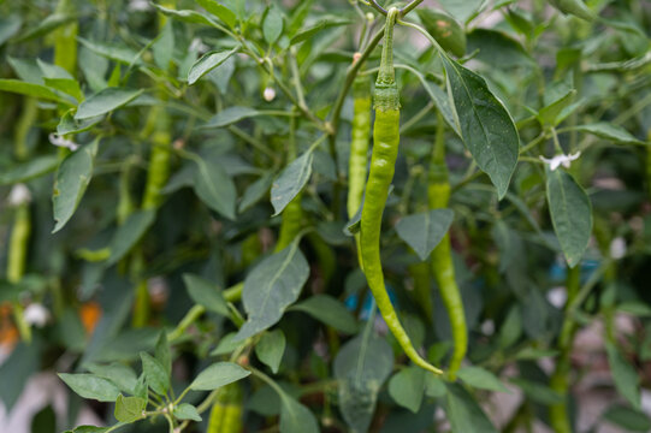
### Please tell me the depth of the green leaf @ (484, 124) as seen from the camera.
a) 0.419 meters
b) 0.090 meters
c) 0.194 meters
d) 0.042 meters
a) 0.419 meters

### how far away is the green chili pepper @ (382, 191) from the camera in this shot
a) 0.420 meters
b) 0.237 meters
a) 0.420 meters

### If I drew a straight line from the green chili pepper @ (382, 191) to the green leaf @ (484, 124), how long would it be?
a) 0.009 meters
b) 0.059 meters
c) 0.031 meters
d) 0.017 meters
b) 0.059 meters

